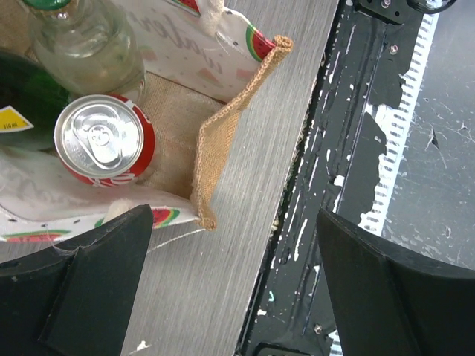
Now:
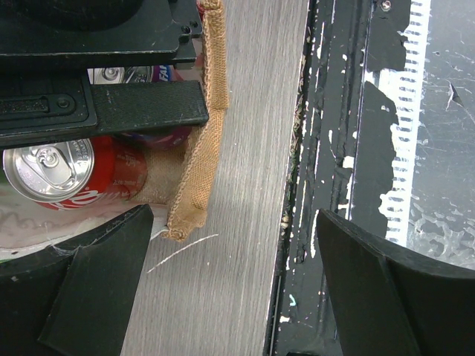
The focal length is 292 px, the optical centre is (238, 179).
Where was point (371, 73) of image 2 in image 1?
[371, 106]
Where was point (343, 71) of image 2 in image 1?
[348, 99]
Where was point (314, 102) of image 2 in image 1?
[319, 122]
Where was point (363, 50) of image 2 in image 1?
[367, 83]
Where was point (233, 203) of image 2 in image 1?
[233, 201]
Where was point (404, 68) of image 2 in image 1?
[399, 107]
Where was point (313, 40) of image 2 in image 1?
[327, 66]
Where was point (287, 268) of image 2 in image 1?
[271, 267]
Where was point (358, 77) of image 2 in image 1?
[360, 107]
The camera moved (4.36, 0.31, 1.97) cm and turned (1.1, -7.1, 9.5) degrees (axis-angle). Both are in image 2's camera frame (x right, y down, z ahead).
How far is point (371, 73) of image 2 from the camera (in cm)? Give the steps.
In image 1: (371, 106)
Lens distortion: small
Corrected for the turn = (371, 106) rotated by (-1.1, 7.1, -9.5) degrees = (402, 82)
Disparity in x = 402 − 371 = 31 px
Pixels from centre = 402 − 238 = 164 px
Depth = (focal length × move right − pixels from centre × move ahead) ÷ disparity = (292 × 4.36 − 164 × 1.97) ÷ 31 = (1273.12 − 323.08) ÷ 31 = 950.04 ÷ 31 = 30.6 cm
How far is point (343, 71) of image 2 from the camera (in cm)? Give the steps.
In image 1: (348, 99)
Lens distortion: small
Corrected for the turn = (348, 99) rotated by (-1.1, 7.1, -9.5) degrees = (375, 80)
Disparity in x = 375 − 343 = 32 px
Pixels from centre = 375 − 238 = 137 px
Depth = (focal length × move right − pixels from centre × move ahead) ÷ disparity = (292 × 4.36 − 137 × 1.97) ÷ 32 = (1273.12 − 269.89) ÷ 32 = 1003.23 ÷ 32 = 31.4 cm
